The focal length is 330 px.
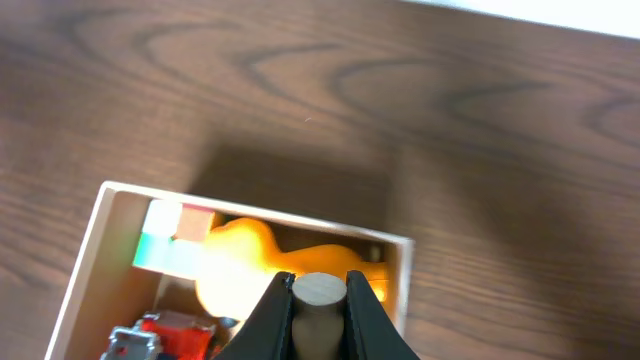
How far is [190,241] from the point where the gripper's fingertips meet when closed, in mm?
165

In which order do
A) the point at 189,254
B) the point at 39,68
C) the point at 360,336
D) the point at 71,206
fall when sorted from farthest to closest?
the point at 39,68
the point at 71,206
the point at 189,254
the point at 360,336

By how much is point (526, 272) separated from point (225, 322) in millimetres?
250

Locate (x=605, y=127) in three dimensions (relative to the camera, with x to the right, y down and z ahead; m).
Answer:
(0.264, -0.047, 0.294)

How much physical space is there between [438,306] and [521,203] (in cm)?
11.6

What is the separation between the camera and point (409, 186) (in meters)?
0.29

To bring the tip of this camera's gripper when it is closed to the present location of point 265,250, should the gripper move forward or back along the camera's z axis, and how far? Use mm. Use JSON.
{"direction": "forward", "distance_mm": 124}

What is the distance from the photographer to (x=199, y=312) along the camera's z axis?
272 mm

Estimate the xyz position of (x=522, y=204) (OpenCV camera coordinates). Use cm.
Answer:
(18.0, 2.3, 28.2)

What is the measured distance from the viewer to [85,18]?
33.6 cm

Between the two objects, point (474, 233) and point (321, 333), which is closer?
point (321, 333)

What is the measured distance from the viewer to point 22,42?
333mm

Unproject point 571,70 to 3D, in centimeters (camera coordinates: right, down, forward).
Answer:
(24.3, -10.3, 30.7)

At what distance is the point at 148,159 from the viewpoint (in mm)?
302

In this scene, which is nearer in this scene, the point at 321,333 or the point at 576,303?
the point at 321,333

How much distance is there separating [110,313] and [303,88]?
9.39 inches

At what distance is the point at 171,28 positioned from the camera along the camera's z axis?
33.0 cm

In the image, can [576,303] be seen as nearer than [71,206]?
Yes

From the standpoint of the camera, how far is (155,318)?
0.24 meters

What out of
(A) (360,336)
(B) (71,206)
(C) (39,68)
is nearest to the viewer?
(A) (360,336)

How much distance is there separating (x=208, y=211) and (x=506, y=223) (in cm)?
24.8

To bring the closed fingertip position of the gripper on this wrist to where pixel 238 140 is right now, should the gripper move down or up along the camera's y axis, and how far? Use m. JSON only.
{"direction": "up", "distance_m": 0.070}

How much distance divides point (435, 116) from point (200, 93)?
225 mm

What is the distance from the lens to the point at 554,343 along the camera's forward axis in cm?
25.9

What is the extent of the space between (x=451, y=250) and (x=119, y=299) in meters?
0.26

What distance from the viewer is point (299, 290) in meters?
0.08

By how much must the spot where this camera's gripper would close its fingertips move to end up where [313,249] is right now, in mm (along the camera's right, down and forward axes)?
(-2, 15, 135)
